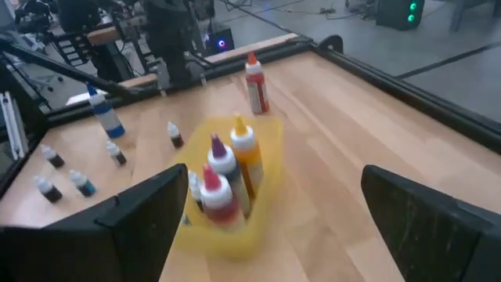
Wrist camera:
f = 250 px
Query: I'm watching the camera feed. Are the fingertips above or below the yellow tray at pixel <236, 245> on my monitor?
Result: Above
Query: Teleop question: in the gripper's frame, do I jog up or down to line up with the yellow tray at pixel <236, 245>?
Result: Down
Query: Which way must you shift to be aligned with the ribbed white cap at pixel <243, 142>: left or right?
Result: Left
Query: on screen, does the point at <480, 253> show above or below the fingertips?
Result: Below
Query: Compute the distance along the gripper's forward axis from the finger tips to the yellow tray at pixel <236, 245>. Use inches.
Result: Approximately 4in
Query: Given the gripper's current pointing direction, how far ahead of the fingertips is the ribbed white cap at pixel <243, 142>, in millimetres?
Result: Approximately 169mm
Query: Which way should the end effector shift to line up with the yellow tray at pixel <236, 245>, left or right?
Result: Left
